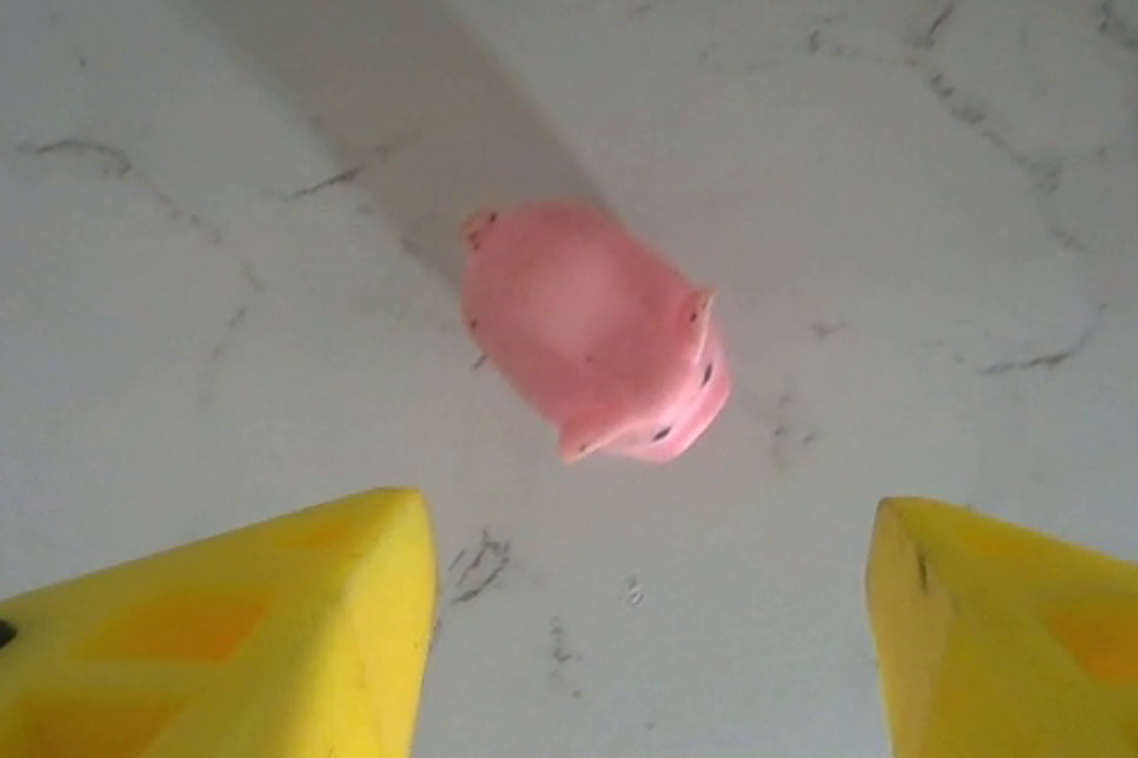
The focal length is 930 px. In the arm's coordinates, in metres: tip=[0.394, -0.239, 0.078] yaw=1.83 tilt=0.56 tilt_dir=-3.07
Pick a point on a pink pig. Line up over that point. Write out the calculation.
Pink pig: pixel (592, 330)
Where the gripper would land: (622, 460)
Offset right in the image ≈ -0.004 m
Offset up in the image ≈ 0.020 m
Image right, in the arm's axes = (cos(yaw), sin(yaw)) = (cos(1.83), sin(1.83)) = (-0.256, 0.967)
Image up, in the arm's axes = (-sin(yaw), cos(yaw)) = (-0.967, -0.256)
Move = offset right × image right + offset up × image up = -0.004 × (-0.256, 0.967) + 0.020 × (-0.967, -0.256) = (-0.018, -0.009) m
Target = tip + move = (0.394, -0.239) + (-0.018, -0.009) = (0.376, -0.248) m
Length of the move = √((-0.018)² + (-0.009)²) = 0.02012 m
Lined up to begin with (within 0.02 m)? 0.02012 ≥ 0.02, so no
